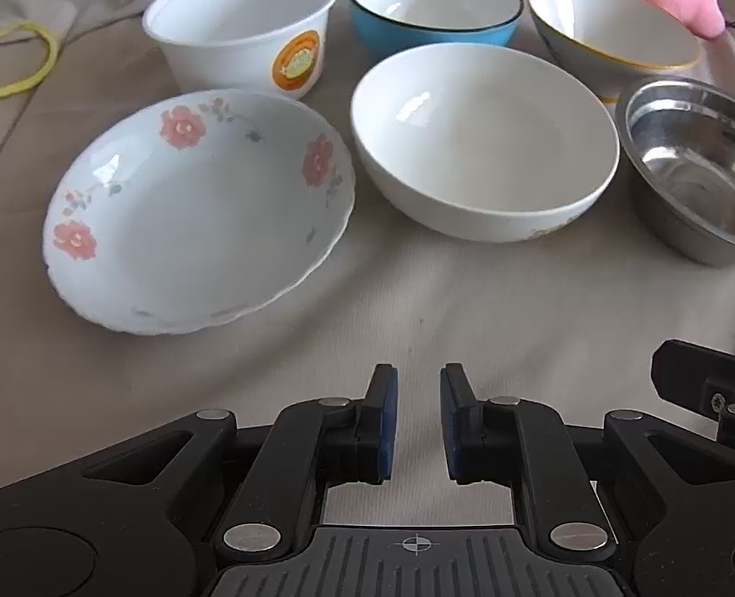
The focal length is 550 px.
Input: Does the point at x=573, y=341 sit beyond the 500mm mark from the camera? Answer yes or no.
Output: no
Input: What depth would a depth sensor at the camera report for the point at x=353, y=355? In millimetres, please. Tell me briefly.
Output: 288mm or so.
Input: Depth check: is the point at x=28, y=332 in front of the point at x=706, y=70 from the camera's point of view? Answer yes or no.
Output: yes
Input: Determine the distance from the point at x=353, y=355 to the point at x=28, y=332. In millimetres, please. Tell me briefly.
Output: roughly 204mm
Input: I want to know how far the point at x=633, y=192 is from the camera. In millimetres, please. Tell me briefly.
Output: Somewhere near 325mm.
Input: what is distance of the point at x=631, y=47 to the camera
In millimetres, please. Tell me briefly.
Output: Around 419mm.
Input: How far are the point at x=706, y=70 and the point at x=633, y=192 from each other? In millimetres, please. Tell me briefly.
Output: 286mm
